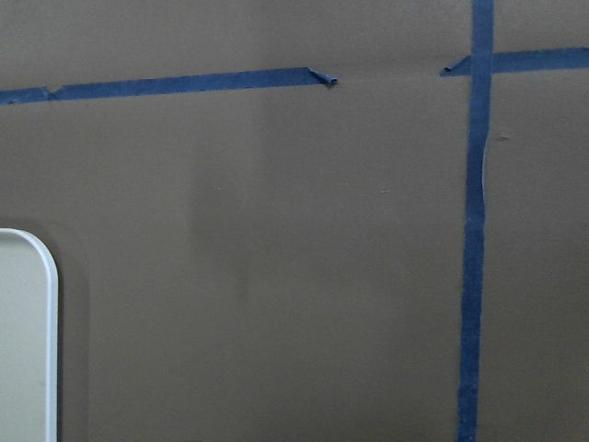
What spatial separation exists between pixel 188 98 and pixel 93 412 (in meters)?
0.214

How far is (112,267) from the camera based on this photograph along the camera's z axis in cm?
27.6

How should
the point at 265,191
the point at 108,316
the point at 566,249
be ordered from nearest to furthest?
the point at 566,249
the point at 265,191
the point at 108,316

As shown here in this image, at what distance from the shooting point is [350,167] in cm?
23.4

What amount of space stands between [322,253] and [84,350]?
0.175 meters

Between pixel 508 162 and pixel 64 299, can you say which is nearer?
pixel 508 162

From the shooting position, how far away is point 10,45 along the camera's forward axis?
0.972ft

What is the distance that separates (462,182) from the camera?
21.9cm

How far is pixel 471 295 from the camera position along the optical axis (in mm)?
219

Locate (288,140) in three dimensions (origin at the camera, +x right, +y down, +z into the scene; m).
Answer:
(-0.004, -0.045, 0.243)

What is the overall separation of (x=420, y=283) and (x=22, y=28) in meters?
0.312

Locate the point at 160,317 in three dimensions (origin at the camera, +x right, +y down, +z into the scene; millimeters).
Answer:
(-85, 61, 267)

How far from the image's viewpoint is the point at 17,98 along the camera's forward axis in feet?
0.967

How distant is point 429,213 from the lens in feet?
0.734

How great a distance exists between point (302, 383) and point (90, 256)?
160 mm

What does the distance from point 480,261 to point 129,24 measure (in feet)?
0.830

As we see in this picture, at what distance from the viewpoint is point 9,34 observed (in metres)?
0.296

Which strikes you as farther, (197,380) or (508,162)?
(197,380)

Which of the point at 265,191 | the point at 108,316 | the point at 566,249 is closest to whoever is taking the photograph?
the point at 566,249

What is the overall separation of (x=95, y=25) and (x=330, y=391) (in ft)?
0.892

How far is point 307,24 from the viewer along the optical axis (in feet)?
0.785

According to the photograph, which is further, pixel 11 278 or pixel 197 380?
pixel 11 278

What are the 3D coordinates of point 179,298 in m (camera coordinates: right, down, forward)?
(-0.072, 0.049, 0.263)
